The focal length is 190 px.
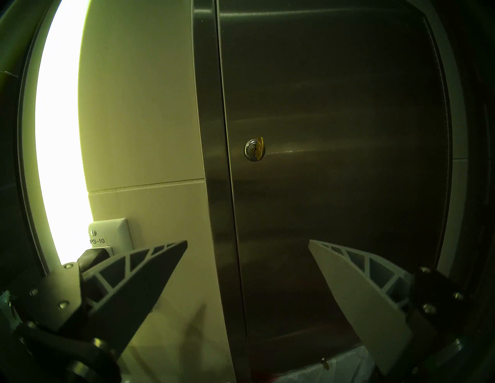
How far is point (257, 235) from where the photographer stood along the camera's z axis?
0.689ft

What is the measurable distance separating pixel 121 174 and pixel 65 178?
2.52 inches

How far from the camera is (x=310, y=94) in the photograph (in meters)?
0.194

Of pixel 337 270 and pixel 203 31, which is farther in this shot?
pixel 203 31

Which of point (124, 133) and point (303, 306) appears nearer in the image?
point (124, 133)

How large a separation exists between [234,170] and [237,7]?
173mm

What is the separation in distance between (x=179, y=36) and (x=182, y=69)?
35 millimetres

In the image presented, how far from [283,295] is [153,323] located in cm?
16.8

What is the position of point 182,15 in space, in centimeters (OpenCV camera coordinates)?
(-6.5, -18.2, 15.9)

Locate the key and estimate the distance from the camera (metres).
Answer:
[259, 149], 0.193 metres

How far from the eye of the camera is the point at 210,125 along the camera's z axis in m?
0.180

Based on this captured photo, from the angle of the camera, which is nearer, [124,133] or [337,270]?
[337,270]

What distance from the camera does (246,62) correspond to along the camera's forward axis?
0.175 meters

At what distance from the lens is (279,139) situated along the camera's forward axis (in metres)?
0.195

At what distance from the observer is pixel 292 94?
190 millimetres

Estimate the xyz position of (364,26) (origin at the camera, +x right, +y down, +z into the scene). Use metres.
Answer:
(0.154, -0.219, 0.193)

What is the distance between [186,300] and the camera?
21.2 cm

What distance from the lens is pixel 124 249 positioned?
7.21 inches
